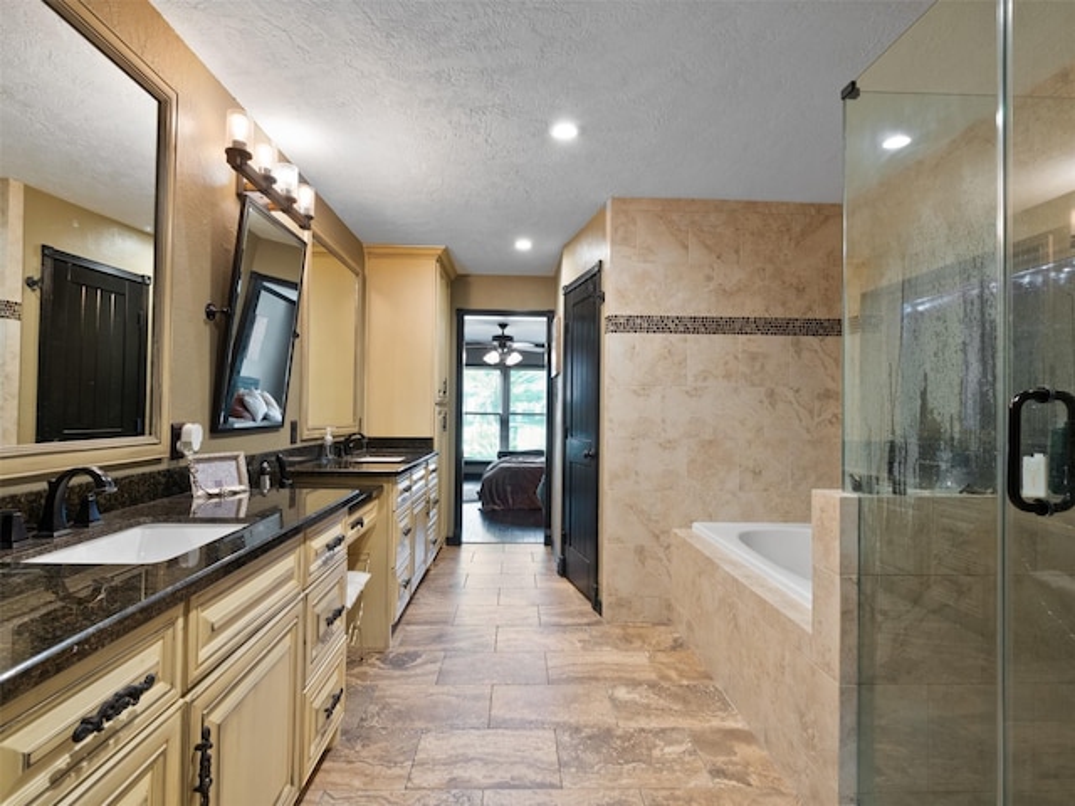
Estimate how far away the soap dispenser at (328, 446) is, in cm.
344.7
